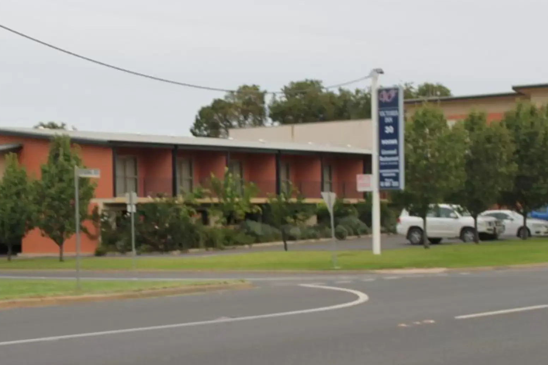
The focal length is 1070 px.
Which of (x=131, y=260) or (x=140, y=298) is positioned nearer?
(x=140, y=298)

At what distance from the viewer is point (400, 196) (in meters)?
43.0

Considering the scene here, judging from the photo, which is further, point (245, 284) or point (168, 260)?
point (168, 260)

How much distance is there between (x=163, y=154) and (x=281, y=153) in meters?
8.40

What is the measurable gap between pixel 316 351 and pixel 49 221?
30766 mm

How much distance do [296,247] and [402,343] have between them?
1543 inches

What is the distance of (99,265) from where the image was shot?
3893 cm

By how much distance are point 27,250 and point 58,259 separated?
6213 mm

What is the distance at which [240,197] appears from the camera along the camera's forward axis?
5374 centimetres

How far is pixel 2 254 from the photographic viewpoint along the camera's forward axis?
2049 inches

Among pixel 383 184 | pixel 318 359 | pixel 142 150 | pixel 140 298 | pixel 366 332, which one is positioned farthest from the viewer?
pixel 142 150

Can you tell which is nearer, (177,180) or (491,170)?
(491,170)

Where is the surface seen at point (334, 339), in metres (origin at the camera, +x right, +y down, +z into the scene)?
(0.79, 2.06, 14.08)

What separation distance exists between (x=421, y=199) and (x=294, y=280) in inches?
602

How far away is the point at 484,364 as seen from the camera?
1208 centimetres

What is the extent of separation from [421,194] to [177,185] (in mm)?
17303

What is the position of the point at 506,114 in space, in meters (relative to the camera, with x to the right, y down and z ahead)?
(10.40, -3.01, 49.31)

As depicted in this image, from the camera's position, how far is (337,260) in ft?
116

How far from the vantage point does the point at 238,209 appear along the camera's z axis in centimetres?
5320

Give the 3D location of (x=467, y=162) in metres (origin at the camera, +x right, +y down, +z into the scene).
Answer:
(7.80, -0.80, 44.24)

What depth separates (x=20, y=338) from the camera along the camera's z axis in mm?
14092

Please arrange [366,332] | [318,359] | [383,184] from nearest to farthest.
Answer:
[318,359], [366,332], [383,184]

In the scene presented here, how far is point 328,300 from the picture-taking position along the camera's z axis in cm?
2029
